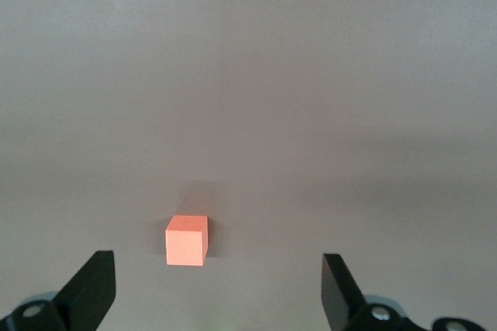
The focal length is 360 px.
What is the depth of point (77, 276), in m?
0.13
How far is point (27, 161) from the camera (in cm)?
61.7
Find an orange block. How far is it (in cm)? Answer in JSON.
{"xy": [186, 232], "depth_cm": 57.5}
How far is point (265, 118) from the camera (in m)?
0.58
